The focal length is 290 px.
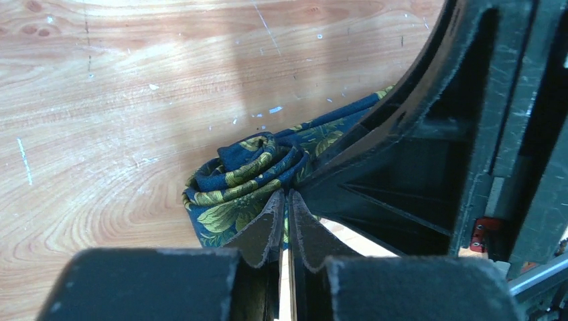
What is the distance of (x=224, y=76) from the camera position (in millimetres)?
167

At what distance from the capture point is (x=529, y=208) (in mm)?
84

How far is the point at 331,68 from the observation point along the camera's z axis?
0.189m

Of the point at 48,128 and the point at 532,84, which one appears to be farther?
the point at 48,128

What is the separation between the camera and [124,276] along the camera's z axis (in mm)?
33

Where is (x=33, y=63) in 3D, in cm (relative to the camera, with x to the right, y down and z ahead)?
(-12.1, -4.7, 13.5)

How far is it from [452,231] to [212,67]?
0.142 metres

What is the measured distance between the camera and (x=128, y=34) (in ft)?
0.480

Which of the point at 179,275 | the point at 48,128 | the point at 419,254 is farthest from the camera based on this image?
the point at 48,128

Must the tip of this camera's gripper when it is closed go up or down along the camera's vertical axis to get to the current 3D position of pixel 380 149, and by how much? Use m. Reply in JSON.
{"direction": "up", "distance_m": 0.022}

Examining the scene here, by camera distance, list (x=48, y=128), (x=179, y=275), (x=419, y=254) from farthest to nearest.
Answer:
(x=48, y=128) > (x=419, y=254) > (x=179, y=275)

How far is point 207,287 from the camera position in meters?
0.032

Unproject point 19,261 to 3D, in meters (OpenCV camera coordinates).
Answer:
(-0.140, 0.051, 0.149)

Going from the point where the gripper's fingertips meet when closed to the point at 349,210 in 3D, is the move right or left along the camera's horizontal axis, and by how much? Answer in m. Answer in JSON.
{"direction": "right", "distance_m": 0.030}

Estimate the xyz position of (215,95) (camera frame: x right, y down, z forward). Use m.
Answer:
(-0.043, -0.039, 0.167)

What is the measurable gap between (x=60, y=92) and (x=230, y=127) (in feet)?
0.279

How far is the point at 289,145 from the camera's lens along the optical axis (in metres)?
0.166

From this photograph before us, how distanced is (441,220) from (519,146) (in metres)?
0.041

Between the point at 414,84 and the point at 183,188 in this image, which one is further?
the point at 183,188

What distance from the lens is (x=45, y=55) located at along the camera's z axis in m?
0.136

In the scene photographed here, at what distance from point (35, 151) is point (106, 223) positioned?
0.050 metres

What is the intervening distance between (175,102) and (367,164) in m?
0.109

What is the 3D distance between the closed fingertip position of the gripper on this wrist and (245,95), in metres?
0.067

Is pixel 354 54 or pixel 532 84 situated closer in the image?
pixel 532 84

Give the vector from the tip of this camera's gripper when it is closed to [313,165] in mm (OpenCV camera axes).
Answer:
(15, -16, 17)

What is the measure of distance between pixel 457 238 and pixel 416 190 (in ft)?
0.073

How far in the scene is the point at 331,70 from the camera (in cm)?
18.9
